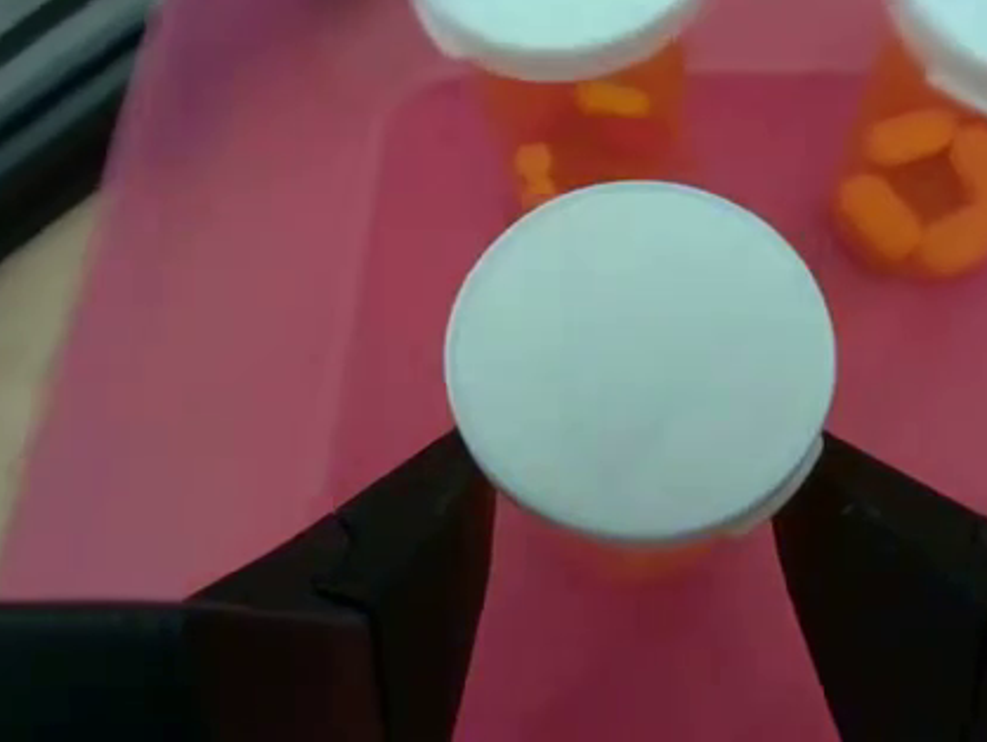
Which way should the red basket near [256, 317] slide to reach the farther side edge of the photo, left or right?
right
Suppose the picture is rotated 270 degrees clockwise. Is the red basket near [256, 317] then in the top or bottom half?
bottom
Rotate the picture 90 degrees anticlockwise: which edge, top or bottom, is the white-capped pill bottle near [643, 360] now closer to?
top
